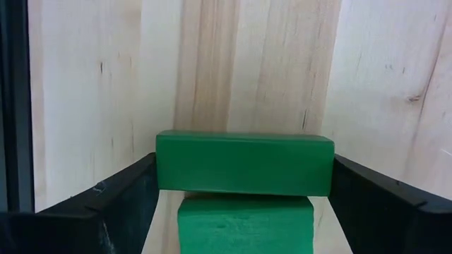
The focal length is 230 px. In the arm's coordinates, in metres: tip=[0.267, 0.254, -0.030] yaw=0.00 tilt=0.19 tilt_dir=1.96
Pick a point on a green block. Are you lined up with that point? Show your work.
Green block: at (244, 164)
Spot straight below the gripper: (246, 164)
Offset right in the image ≈ -0.001 m
Offset up in the image ≈ 0.010 m
Image right, in the arm's axes = (cos(yaw), sin(yaw)) = (cos(0.00), sin(0.00)) = (1.000, 0.000)
Image up, in the arm's axes = (-sin(yaw), cos(yaw)) = (0.000, 1.000)
Move = offset right × image right + offset up × image up = -0.001 × (1.000, 0.000) + 0.010 × (0.000, 1.000) = (-0.001, 0.010) m
Target = tip + move = (0.267, 0.254) + (-0.001, 0.010) = (0.266, 0.264) m
Distance to move = √((-0.001)² + 0.010²) = 0.010 m
Lined up (within 0.02 m)? 0.010 < 0.02, so yes
